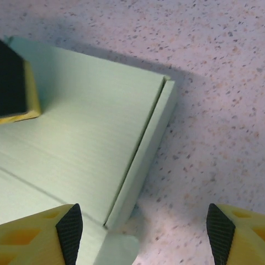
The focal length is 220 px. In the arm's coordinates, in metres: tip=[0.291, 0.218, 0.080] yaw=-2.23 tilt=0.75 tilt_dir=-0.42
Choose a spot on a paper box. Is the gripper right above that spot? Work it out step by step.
Paper box: at (85, 138)
Going straight down, the gripper lands at: (164, 205)
Offset right in the image ≈ -0.048 m
Offset up in the image ≈ 0.045 m
Image right, in the arm's axes = (cos(yaw), sin(yaw)) = (cos(-2.23), sin(-2.23)) = (-0.612, -0.790)
Image up, in the arm's axes = (-sin(yaw), cos(yaw)) = (0.790, -0.612)
Move = offset right × image right + offset up × image up = -0.048 × (-0.612, -0.790) + 0.045 × (0.790, -0.612) = (0.065, 0.010) m
Target = tip + move = (0.291, 0.218) + (0.065, 0.010) = (0.356, 0.228) m
Distance to move = √(0.065² + 0.010²) = 0.066 m
Lined up (within 0.02 m)? 0.066 ≥ 0.02, so no
